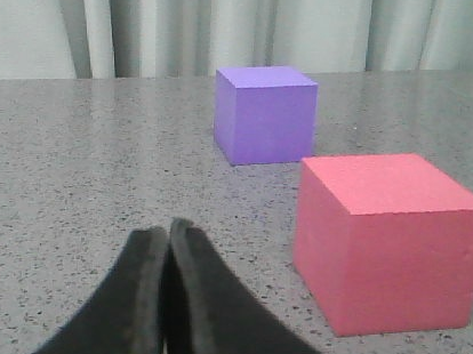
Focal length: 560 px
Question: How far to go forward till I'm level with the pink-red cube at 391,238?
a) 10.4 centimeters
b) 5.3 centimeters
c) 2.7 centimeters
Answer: a

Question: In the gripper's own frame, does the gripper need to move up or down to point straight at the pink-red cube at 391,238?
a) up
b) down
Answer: b

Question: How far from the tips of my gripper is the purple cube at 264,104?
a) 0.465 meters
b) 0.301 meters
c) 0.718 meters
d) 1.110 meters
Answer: b

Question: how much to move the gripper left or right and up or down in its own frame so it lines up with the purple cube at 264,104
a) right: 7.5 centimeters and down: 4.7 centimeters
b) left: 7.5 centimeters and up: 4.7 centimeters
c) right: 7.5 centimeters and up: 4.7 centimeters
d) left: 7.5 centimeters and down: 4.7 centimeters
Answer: a

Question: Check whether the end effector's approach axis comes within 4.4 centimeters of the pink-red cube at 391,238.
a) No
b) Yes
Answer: a

